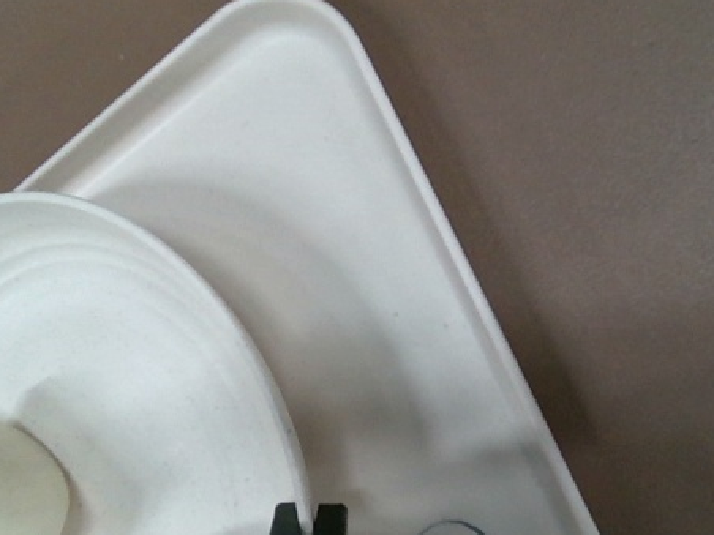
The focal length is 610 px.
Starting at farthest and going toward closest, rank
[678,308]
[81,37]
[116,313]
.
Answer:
[81,37], [116,313], [678,308]

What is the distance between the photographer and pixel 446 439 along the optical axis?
158mm

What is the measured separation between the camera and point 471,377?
15.6 centimetres

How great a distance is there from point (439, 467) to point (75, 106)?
179mm

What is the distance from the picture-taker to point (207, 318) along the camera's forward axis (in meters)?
0.17

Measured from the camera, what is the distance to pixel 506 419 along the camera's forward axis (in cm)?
15.2

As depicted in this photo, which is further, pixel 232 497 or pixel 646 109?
pixel 232 497

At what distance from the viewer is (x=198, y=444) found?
180 millimetres

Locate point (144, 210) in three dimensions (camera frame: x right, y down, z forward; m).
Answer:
(-0.071, -0.019, 0.205)

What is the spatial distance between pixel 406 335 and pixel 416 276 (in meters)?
0.02

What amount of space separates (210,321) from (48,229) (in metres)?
0.06

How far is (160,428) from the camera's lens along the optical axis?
0.19m

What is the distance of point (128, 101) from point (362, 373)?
0.377 feet

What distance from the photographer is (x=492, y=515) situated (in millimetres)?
153

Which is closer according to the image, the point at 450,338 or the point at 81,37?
the point at 450,338

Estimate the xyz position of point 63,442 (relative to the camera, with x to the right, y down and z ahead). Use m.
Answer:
(-0.100, 0.060, 0.202)

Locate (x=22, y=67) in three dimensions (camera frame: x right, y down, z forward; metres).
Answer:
(-0.127, -0.076, 0.236)

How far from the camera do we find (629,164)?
0.14 m

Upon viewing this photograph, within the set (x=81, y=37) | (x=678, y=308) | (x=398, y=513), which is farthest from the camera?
(x=81, y=37)

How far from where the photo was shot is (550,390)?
0.494 feet

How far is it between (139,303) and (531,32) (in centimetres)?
13.2

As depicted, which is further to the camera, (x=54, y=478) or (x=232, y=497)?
(x=54, y=478)

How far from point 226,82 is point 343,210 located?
0.06 m
